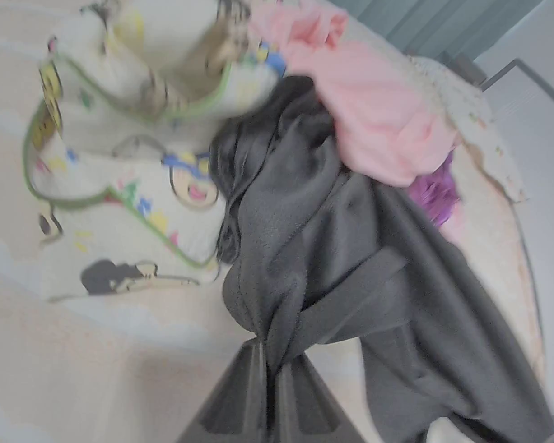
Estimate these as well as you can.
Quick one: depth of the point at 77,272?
I'd say 8.8 centimeters.

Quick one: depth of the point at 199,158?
I'd say 12.3 centimeters.

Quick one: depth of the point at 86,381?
I'd say 7.5 centimeters.

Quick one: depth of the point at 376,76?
I'd say 16.2 centimeters.

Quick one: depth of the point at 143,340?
I'd say 9.7 centimeters.

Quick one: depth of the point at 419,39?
I'd say 106.8 centimeters.

